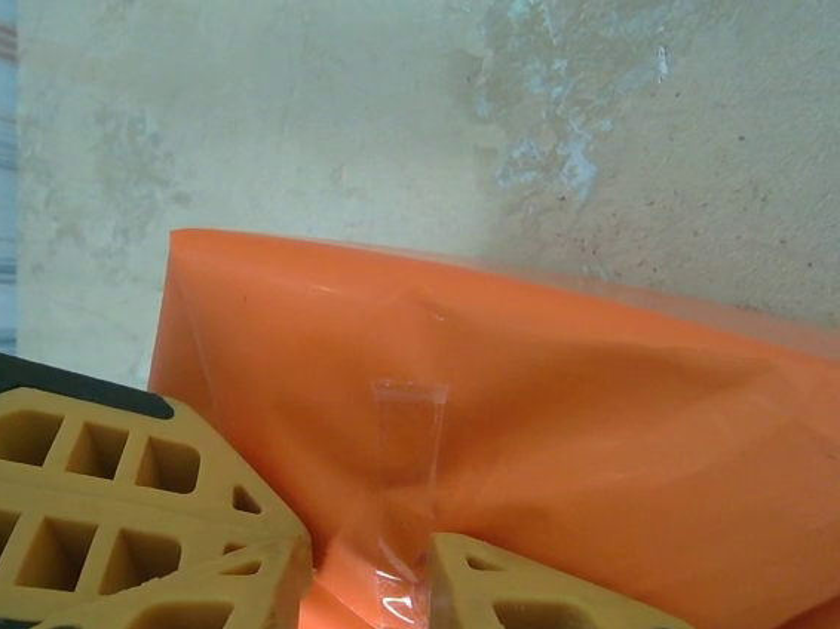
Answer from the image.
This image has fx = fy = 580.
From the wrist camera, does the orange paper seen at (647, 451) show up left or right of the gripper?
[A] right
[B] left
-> A
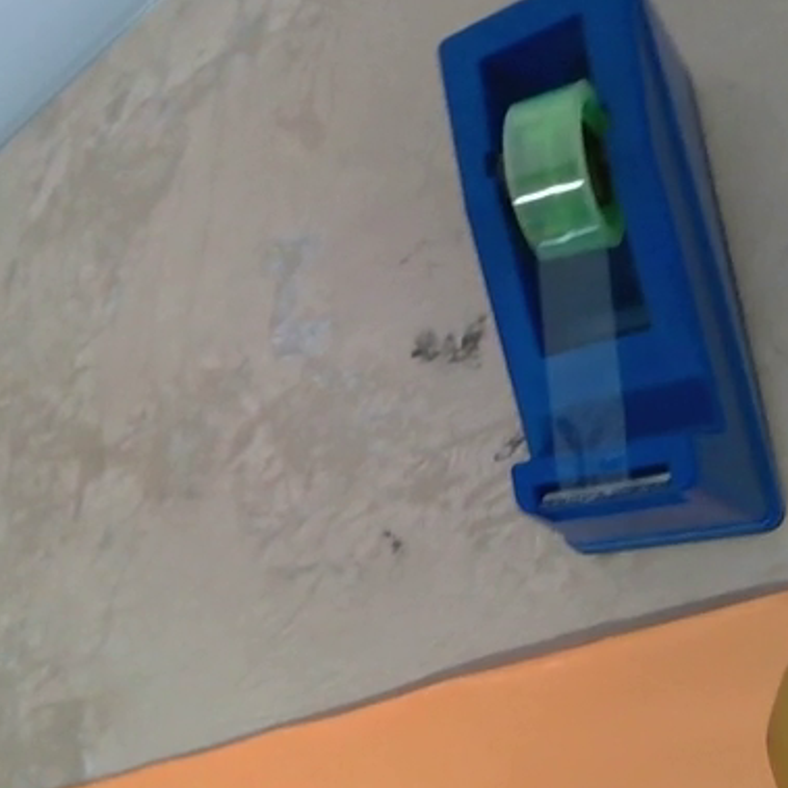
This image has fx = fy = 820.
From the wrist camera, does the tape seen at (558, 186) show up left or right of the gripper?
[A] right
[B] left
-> A
